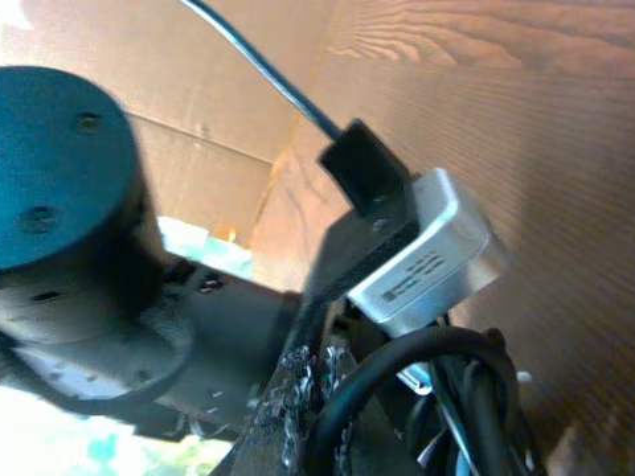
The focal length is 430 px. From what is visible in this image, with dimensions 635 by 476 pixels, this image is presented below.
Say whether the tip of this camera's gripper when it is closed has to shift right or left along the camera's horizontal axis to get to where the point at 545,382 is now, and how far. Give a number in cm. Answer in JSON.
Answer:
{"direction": "right", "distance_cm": 9.7}

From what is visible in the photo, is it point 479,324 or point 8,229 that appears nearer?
point 8,229

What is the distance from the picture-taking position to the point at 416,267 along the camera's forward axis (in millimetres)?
115

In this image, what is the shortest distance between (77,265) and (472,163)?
0.246m

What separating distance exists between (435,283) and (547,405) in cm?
10.2

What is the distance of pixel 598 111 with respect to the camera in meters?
0.197

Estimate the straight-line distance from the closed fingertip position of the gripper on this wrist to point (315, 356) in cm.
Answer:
0.9

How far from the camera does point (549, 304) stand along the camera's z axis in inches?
7.48

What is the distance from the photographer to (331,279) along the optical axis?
124 millimetres

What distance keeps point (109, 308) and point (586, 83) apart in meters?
0.229

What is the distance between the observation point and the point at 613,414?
152 millimetres

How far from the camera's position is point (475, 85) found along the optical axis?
300mm

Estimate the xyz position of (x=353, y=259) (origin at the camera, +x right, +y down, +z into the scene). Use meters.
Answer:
(0.010, 0.006, 0.122)

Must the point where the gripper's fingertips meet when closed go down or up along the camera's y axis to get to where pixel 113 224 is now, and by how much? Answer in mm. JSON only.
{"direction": "up", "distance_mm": 37}

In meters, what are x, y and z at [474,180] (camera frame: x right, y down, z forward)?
(0.098, -0.036, 0.270)

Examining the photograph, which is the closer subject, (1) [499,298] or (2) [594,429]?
(2) [594,429]

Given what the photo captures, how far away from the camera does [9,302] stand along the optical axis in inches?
3.32

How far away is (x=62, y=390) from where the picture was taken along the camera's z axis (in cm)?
14.1

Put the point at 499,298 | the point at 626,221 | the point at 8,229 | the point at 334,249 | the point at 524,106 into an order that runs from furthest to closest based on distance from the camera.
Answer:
the point at 524,106
the point at 499,298
the point at 626,221
the point at 334,249
the point at 8,229

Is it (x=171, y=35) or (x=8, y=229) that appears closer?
(x=8, y=229)

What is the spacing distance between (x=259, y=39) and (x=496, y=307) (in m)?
0.778

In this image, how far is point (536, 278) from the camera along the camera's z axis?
0.202 m

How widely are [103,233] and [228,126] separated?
2.788ft

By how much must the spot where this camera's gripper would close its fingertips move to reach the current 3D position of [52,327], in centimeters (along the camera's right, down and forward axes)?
(-6.0, -1.3, 0.4)

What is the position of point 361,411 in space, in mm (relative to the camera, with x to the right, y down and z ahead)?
(7, 29, 71)

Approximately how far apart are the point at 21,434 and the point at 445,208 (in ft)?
4.581

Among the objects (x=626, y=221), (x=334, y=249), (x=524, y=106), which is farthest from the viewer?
(x=524, y=106)
